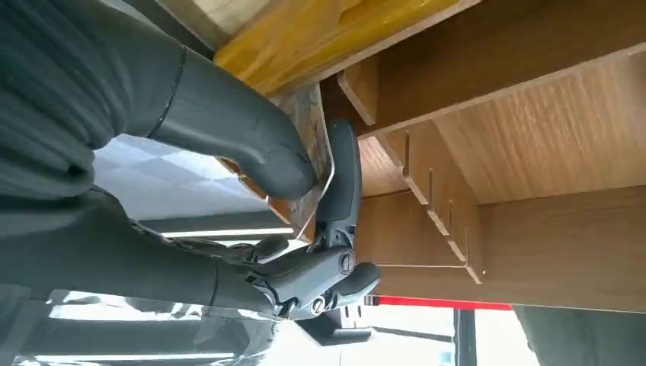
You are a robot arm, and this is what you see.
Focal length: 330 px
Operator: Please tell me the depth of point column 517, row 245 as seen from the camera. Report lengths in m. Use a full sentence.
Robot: Seen from the camera, point column 517, row 245 lies at a depth of 0.219 m.
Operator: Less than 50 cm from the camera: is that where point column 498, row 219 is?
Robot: yes
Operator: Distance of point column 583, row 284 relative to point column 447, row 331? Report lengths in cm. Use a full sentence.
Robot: The straight-line distance between point column 447, row 331 and point column 583, row 284 is 327.5 cm.
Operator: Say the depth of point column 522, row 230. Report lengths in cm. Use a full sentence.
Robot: Relative to the camera, point column 522, row 230 sits at a depth of 22.0 cm.
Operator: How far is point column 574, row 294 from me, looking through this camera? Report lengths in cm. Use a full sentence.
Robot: From the viewpoint of this photo, point column 574, row 294 is 19.3 cm away.
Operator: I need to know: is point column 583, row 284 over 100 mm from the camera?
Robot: yes
